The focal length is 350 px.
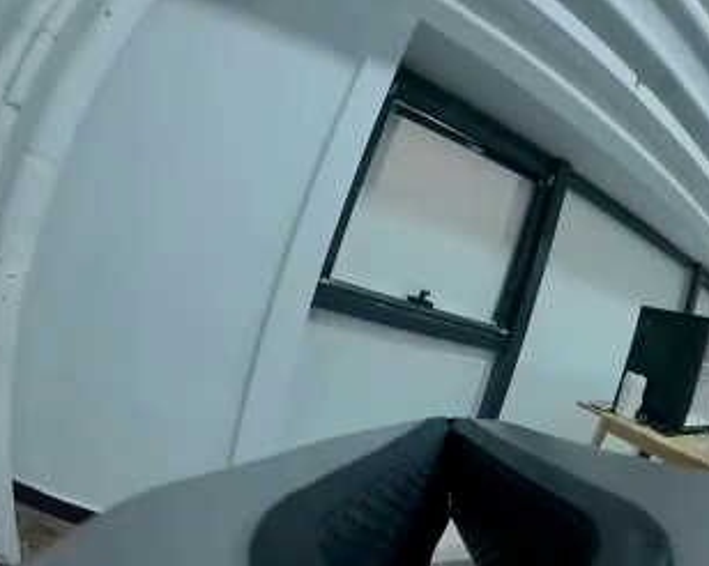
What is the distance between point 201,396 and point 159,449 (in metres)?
0.205

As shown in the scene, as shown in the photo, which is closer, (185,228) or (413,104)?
(185,228)

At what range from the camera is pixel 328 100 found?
0.875 metres

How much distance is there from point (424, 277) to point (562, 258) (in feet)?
2.448

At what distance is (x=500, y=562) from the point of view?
0.256 feet

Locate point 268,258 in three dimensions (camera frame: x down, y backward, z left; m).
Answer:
(-0.060, -0.903, 0.220)

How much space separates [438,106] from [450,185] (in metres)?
0.317

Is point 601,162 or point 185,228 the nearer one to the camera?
point 185,228

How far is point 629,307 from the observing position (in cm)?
167.3

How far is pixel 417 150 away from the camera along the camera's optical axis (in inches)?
50.28

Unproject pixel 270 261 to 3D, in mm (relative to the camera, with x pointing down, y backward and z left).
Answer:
(-54, -905, 215)

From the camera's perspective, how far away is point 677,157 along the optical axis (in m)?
1.174

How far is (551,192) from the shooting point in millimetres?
1367

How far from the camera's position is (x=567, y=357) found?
157.5 cm

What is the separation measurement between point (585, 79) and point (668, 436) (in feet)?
4.786

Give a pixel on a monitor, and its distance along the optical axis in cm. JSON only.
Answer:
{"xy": [675, 369], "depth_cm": 98.2}

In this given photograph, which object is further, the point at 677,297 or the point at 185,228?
the point at 677,297

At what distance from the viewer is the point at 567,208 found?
1.459 meters
